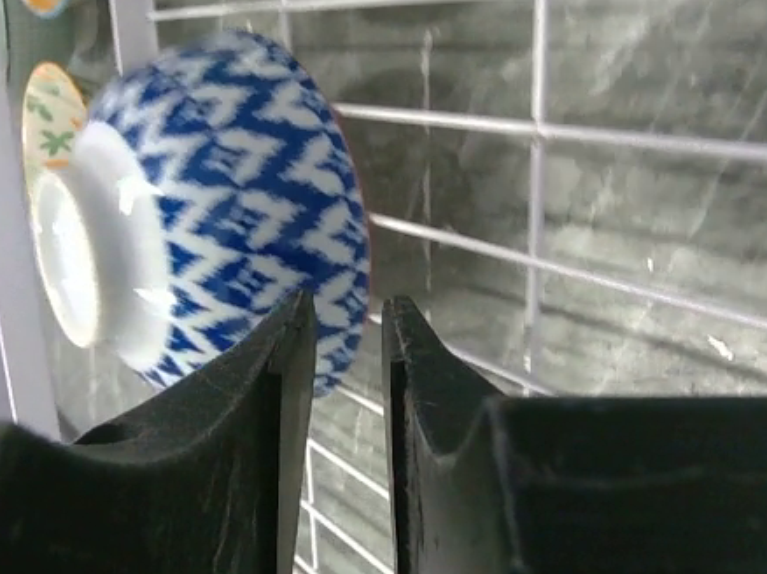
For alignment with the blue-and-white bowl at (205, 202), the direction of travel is left.
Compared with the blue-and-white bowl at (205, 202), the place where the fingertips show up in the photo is lower.
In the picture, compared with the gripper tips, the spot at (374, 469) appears lower.
